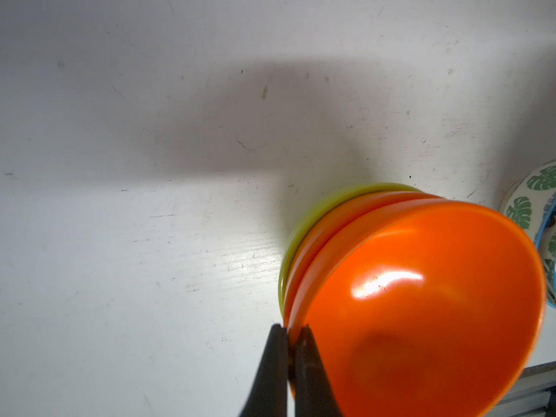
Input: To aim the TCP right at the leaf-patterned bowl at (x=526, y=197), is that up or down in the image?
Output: up
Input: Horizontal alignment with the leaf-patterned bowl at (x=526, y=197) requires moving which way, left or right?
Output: right
